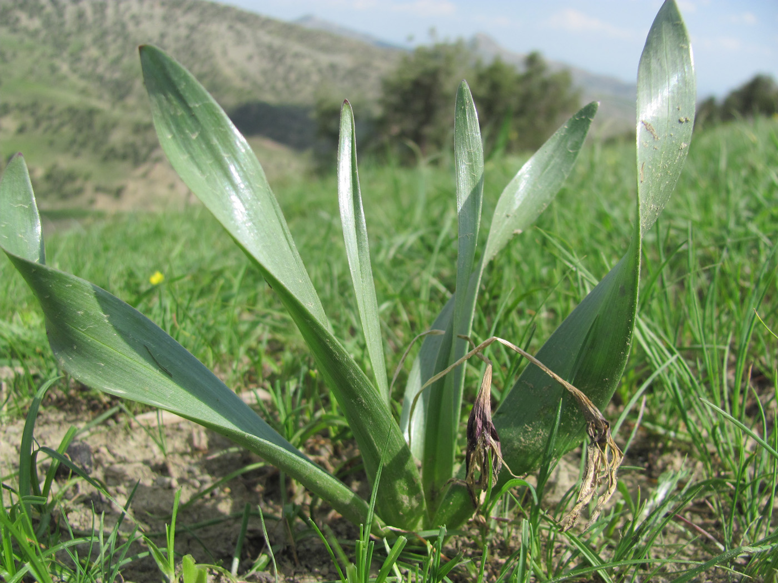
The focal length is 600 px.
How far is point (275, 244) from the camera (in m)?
0.257
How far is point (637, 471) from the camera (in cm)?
35.4
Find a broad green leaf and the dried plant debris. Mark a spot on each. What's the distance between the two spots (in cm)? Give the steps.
Broad green leaf: pixel (277, 264), depth ~ 25.5 cm
Dried plant debris: pixel (490, 439), depth ~ 22.7 cm
Offset in the image plane ~ 10.9 cm
Depth offset = 25.5 - 22.7 = 2.8 cm
Total distance = sqrt(offset in the image plane**2 + depth offset**2) = sqrt(10.9**2 + 2.8**2) = 11.3 cm
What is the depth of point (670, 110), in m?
0.244
